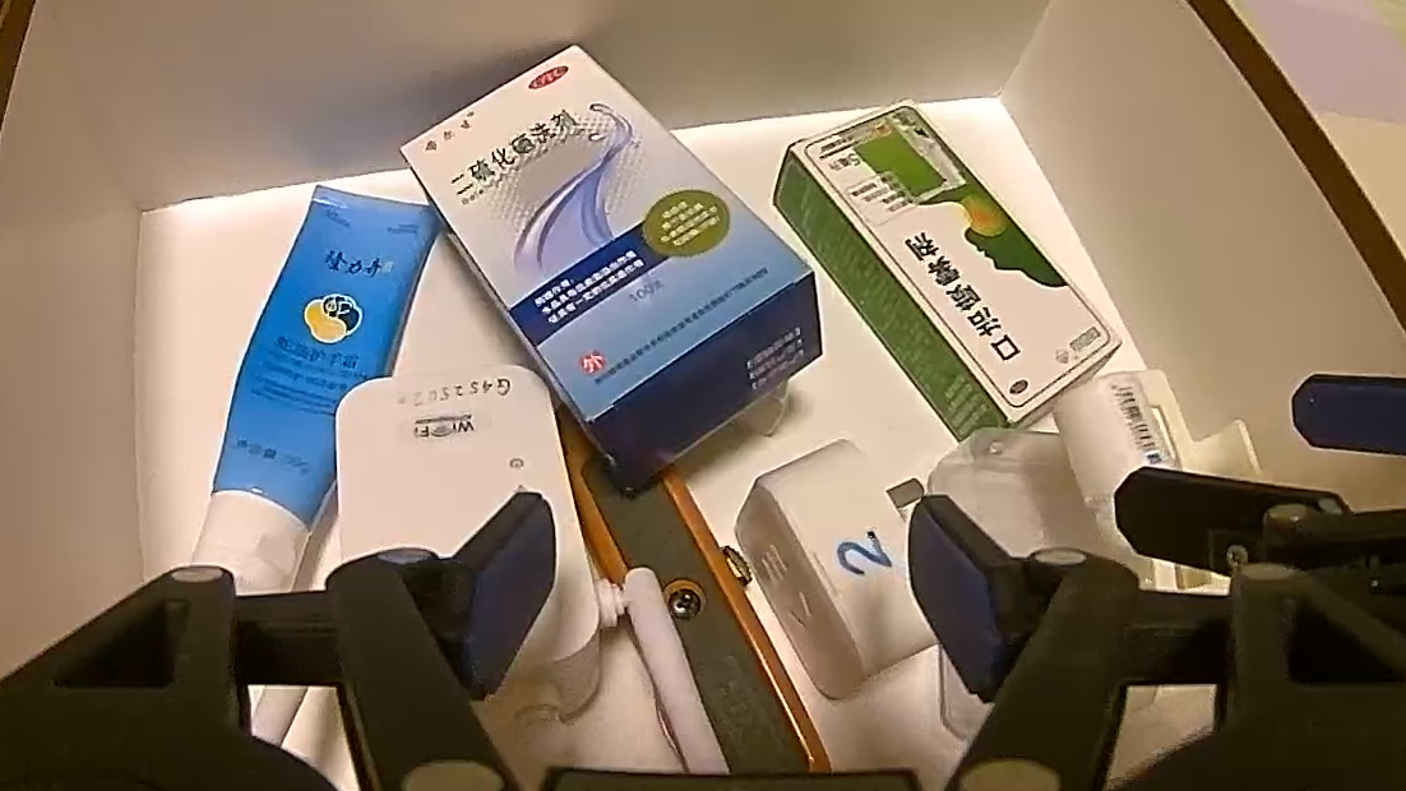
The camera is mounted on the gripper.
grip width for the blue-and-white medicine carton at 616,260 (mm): 63
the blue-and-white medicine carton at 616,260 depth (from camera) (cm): 23.1
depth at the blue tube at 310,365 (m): 0.253
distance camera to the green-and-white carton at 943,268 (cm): 28.9
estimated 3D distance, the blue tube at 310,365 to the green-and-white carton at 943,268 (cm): 19.2
